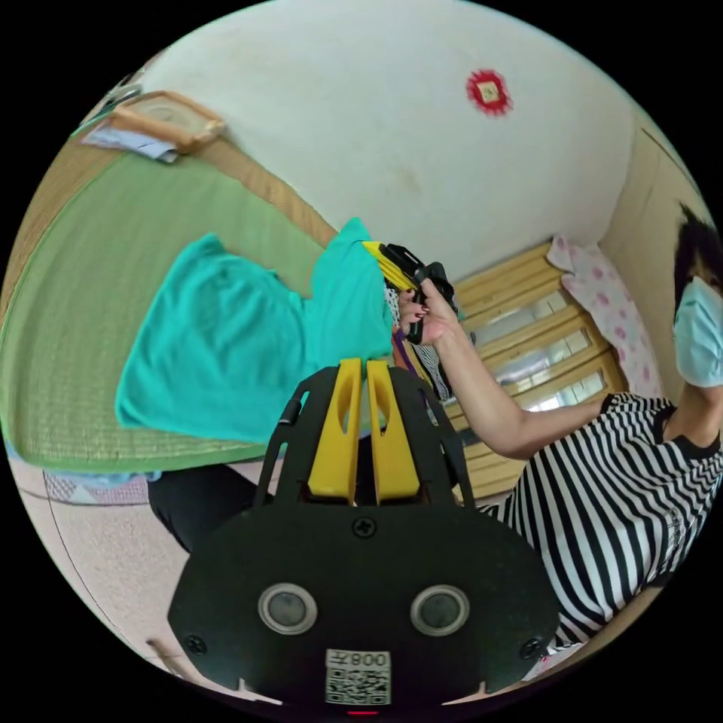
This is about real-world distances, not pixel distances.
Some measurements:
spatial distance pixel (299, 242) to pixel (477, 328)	1.52 metres
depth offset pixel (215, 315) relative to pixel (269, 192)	-0.30 metres
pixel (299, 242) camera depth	0.66 metres
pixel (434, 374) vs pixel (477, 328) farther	pixel (477, 328)
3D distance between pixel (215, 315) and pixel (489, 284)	1.97 metres
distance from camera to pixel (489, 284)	1.59 metres
